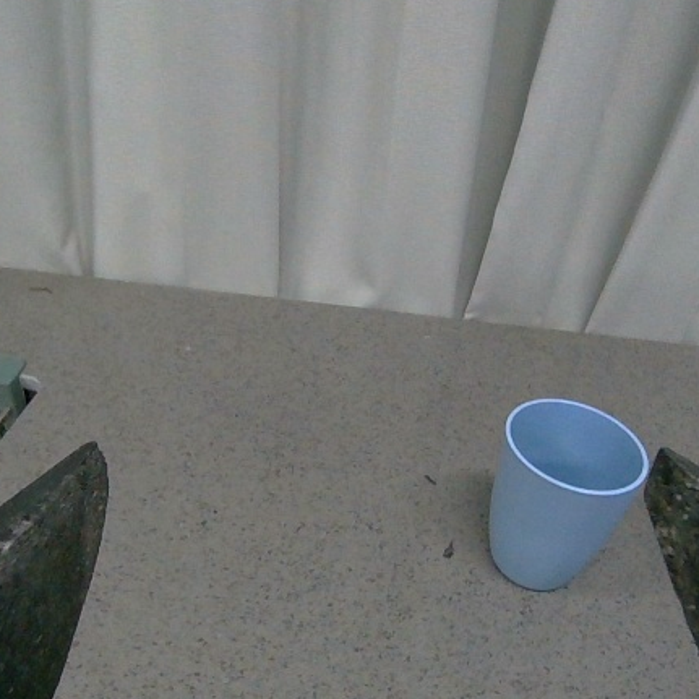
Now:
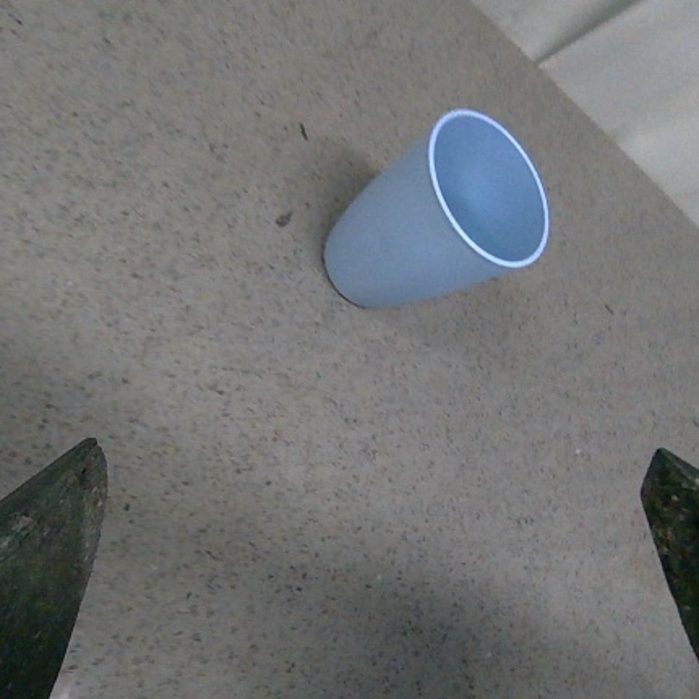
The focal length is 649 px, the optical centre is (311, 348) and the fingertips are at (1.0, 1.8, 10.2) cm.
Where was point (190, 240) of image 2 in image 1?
[386, 603]
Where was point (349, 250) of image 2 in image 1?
[506, 548]
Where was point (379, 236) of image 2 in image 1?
[517, 524]
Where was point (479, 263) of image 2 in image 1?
[602, 501]
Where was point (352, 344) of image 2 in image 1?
[562, 627]
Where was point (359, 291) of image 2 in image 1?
[537, 577]
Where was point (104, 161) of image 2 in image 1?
[301, 574]
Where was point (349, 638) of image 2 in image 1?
out of view
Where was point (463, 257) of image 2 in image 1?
[585, 503]
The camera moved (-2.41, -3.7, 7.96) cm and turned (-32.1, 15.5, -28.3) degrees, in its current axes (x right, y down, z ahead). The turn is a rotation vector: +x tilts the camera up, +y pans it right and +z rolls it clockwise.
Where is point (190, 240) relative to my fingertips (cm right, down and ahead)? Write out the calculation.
In image 1: (386, 603)
Lens distortion: small
Corrected for the turn = (386, 603) rotated by (32.1, -15.5, 28.3) degrees = (175, 201)
Parallax in y = 201 − 240 = -39 px
Pixels from centre = 201 − 348 = -147 px
Depth = (focal length × move down − pixels from centre × move ahead) ÷ parallax = (649 × (-3.7) − (-147) × 7.96) ÷ (-39) = (-2401.3 − (-1170.12)) ÷ (-39) = -1231.18 ÷ (-39) = 31.6 cm
Right of the camera = (x − centre x) × depth ÷ focal length = (190 − 311) × 31.6 ÷ 649 = -5.9 cm
Down from the camera = (y − centre y) × depth ÷ focal length = (240 − 348) × 31.6 ÷ 649 = -5.3 cm
Offset = (right, down, depth) − fingertips = (-5.9, -5.3, 31.6) − (1.0, 1.8, 10.2) = (-6.9, -7.1, 21.4) cm
Would the fingertips close on that exact spot? no
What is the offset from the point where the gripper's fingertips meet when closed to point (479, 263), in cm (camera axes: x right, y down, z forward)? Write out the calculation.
In image 1: (602, 501)
Lens distortion: small
Corrected for the turn = (602, 501) rotated by (32.1, -15.5, 28.3) degrees = (399, 213)
Parallax in x = 399 − 479 = -80 px
Pixels from centre = 399 − 311 = 88 px
Depth = (focal length × move right − pixels from centre × move ahead) ÷ parallax = (649 × (-2.41) − 88 × 7.96) ÷ (-80) = (-1564.09 − 700.48) ÷ (-80) = -2264.57 ÷ (-80) = 28.3 cm
Right of the camera = (x − centre x) × depth ÷ focal length = (479 − 311) × 28.3 ÷ 649 = 7.3 cm
Down from the camera = (y − centre y) × depth ÷ focal length = (263 − 348) × 28.3 ÷ 649 = -3.7 cm
Offset = (right, down, depth) − fingertips = (7.3, -3.7, 28.3) − (1.0, 1.8, 10.2) = (6.3, -5.5, 18.1) cm
Would the fingertips close on that exact spot? no
